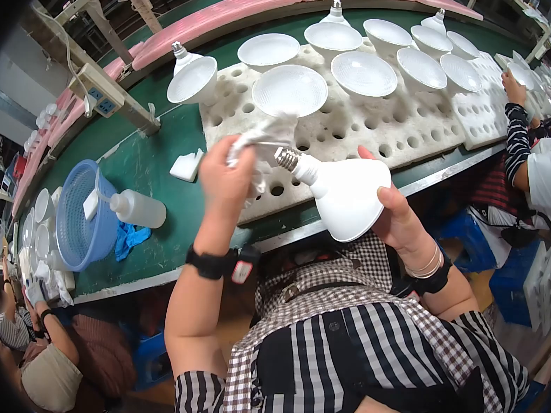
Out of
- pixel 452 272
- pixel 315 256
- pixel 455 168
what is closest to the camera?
pixel 452 272

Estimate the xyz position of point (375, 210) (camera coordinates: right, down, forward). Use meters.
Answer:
(0.107, 0.004, 0.212)

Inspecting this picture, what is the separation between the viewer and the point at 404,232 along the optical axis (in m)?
0.224

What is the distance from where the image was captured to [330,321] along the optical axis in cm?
21.3

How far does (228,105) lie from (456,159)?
524 millimetres

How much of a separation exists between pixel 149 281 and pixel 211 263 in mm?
251

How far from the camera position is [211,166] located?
25.8 cm

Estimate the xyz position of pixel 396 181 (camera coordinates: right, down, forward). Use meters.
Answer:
(0.233, -0.049, 0.366)

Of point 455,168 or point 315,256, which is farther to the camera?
point 315,256

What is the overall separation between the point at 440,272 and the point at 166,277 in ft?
1.622

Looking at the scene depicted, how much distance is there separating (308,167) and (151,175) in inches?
15.60

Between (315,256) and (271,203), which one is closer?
(271,203)

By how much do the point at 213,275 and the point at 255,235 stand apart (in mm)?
130

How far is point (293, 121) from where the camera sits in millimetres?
281

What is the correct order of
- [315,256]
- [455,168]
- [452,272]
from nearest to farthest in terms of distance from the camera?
[452,272] → [455,168] → [315,256]

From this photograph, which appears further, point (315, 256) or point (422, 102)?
point (315, 256)

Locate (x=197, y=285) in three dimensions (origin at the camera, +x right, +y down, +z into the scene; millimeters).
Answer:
(-106, 105, 263)

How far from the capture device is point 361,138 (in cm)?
35.5

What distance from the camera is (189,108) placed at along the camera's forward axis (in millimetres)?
466

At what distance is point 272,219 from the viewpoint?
0.386 meters

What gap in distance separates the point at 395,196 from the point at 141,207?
1.302 ft

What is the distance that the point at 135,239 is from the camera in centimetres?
41.8

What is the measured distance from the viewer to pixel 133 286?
1.302ft
